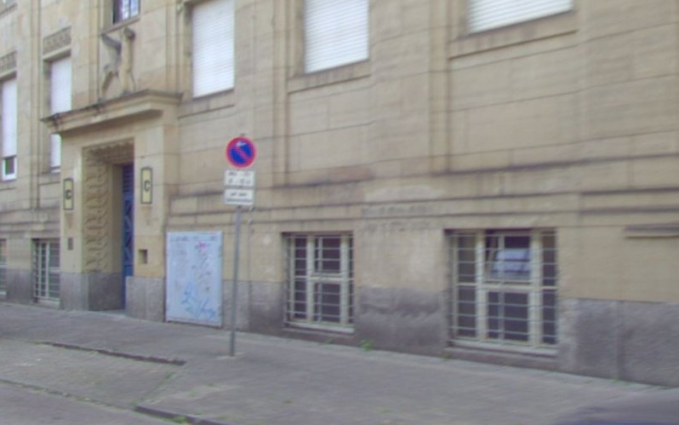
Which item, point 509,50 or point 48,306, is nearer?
point 509,50

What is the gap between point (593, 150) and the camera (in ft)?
29.1

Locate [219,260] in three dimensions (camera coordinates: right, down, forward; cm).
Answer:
(-195, 77, 1415)

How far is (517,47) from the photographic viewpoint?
9.84 meters

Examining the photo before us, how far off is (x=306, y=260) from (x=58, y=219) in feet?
28.9

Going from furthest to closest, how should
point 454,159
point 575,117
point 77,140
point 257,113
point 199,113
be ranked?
point 77,140
point 199,113
point 257,113
point 454,159
point 575,117

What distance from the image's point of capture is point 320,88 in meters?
12.6

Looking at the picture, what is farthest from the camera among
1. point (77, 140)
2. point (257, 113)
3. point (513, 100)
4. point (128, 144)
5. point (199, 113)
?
point (77, 140)

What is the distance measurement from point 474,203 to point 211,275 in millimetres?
5788

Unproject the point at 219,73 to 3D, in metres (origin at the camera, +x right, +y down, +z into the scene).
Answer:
(-2.09, -2.37, 15.20)

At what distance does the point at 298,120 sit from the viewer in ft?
42.7

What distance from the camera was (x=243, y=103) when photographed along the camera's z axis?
13.9m

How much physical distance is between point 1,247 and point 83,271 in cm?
633

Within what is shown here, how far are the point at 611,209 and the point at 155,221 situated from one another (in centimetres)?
945

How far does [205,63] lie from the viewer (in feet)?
50.8

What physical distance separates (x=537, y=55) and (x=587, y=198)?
6.05 feet

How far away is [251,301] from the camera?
1334 cm

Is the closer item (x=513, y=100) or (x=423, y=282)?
(x=513, y=100)

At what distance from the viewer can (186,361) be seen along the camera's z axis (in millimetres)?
11105

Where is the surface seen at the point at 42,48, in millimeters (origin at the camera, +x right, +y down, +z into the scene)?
(-7045, -3785, 20828)

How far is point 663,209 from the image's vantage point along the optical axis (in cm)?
816

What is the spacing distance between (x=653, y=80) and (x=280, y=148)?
6.39 metres

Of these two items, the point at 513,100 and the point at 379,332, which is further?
the point at 379,332
